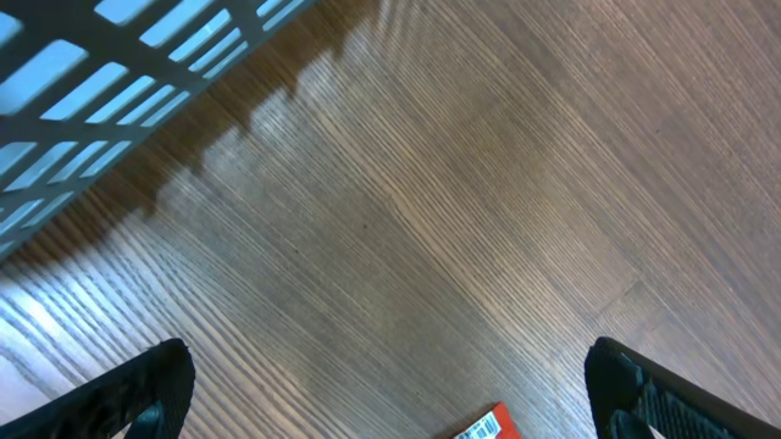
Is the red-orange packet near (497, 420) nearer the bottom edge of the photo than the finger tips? Yes.
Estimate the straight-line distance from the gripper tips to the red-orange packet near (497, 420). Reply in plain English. The gap from the gripper tips to the red-orange packet near (497, 420) is around 22.0 centimetres.
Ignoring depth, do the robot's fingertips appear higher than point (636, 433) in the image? Yes.
